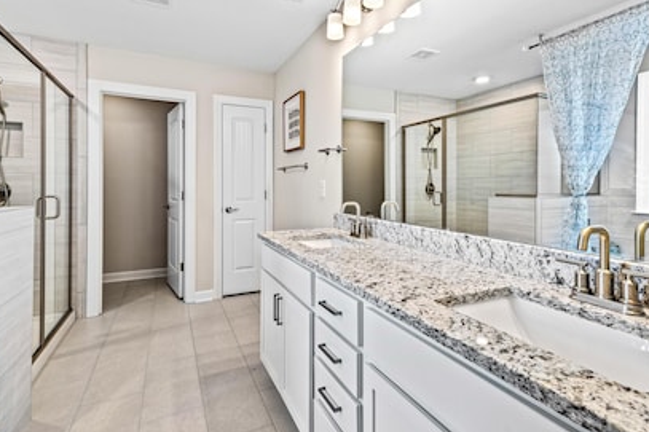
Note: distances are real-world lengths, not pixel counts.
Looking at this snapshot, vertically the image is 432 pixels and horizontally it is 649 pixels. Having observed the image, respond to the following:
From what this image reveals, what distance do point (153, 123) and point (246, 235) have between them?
1.92 m

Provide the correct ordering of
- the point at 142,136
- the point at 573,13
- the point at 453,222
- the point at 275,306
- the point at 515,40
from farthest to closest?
the point at 142,136 > the point at 275,306 > the point at 453,222 > the point at 515,40 > the point at 573,13

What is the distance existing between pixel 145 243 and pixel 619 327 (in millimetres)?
4656

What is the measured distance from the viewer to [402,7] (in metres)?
1.76

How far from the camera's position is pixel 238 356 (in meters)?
2.50

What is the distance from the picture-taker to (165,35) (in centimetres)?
285

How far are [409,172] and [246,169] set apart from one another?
86.6 inches

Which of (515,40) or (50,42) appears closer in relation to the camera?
(515,40)

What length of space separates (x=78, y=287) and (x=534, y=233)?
3.40 m

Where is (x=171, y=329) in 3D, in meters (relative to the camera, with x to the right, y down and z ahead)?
(-1.16, 0.84, 2.98)

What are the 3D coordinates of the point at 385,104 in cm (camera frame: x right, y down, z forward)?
(34, -63, 199)

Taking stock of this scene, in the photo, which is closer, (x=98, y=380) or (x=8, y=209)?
(x=8, y=209)

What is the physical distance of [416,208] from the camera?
184cm

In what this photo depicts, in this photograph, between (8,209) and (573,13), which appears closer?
(573,13)

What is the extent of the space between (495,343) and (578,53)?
3.03 feet

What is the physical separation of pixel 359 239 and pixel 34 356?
203 centimetres

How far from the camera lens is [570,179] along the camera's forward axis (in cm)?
111

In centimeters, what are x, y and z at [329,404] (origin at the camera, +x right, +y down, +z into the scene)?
(2, 63, 133)

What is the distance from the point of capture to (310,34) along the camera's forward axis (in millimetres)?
2768

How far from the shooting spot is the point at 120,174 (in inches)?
173

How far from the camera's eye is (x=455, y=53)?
1.52 m

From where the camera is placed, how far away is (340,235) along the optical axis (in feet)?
7.29

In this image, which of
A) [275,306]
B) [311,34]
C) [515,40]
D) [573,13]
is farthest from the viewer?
[311,34]
